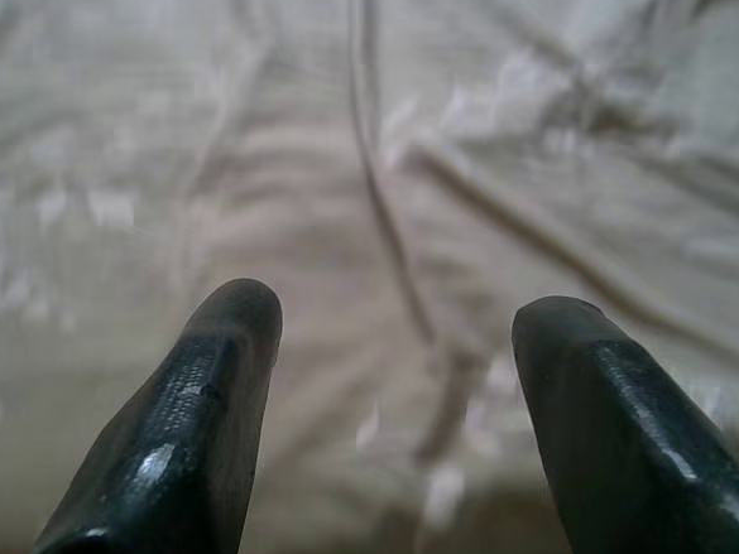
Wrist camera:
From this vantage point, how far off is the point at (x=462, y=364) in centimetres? 30.1 cm
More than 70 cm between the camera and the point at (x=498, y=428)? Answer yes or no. No
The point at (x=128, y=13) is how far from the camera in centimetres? 42.8 cm
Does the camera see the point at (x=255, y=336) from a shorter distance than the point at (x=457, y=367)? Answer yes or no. Yes
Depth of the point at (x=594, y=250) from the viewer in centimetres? 34.3 cm
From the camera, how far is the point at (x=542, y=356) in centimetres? 9.1 cm
